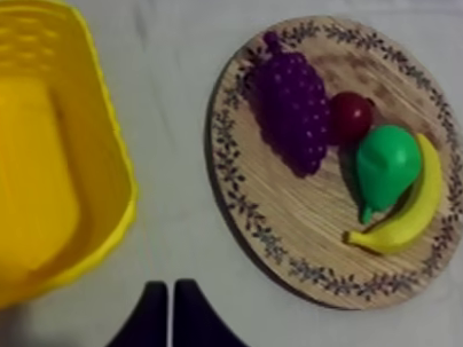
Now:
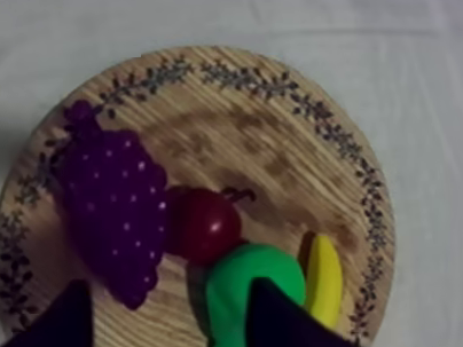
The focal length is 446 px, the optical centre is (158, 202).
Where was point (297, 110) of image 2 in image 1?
[386, 56]
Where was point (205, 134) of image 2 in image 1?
[333, 70]
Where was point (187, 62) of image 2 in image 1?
[315, 25]
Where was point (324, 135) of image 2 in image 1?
[406, 73]
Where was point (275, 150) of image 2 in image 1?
[377, 82]
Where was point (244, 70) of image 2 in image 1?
[349, 31]
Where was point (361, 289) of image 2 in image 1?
[450, 177]
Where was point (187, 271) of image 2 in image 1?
[338, 156]
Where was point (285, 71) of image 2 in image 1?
[374, 32]
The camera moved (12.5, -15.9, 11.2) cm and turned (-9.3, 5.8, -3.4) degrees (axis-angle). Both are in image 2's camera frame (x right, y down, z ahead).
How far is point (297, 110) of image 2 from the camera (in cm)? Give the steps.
In image 1: (386, 56)
Lens distortion: too large to triangulate
Estimated depth ≈ 33.8 cm
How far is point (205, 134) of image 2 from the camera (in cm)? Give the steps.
In image 1: (333, 70)
Lens distortion: too large to triangulate
Estimated depth ≈ 32.9 cm
